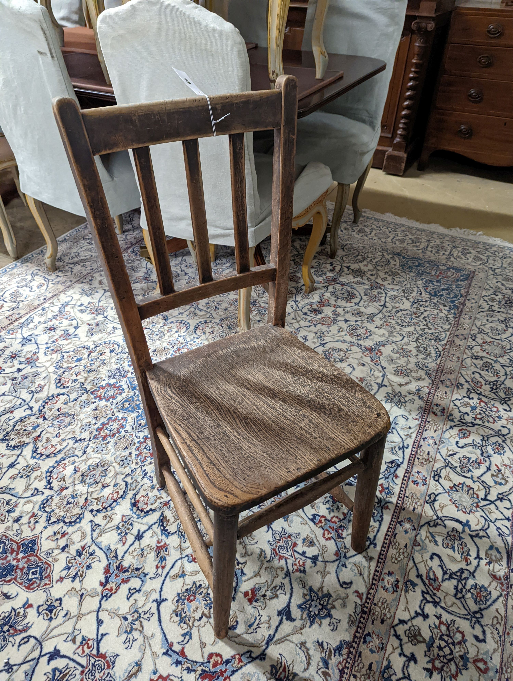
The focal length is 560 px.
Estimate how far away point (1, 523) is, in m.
1.275
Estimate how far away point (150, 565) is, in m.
1.195
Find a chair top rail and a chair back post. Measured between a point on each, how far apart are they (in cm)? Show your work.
Chair top rail: pixel (179, 120), depth ≈ 90.9 cm
Chair back post: pixel (111, 261), depth ≈ 93.9 cm
Gap in the image plane ≈ 25.4 cm
Depth gap = 93.9 − 90.9 = 3.0 cm
Total distance = √(gap in the image plane² + depth gap²) = √(25.4² + 3.0²) = 25.6 cm
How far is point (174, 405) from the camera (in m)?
1.007
